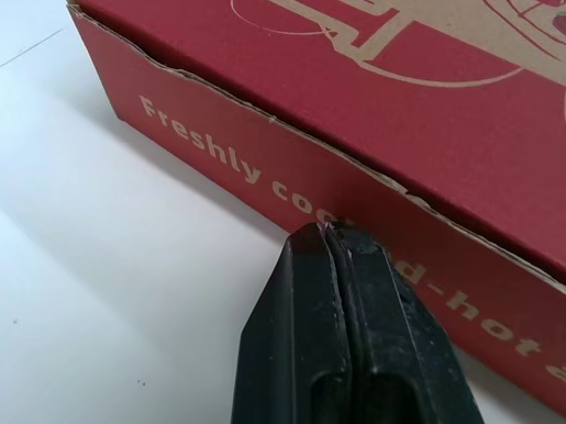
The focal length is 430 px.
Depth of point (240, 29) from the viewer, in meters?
That's 0.111 m.
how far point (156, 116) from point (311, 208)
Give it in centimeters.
6.2 cm
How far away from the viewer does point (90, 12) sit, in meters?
About 0.121 m from the camera.
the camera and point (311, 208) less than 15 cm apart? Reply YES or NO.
YES
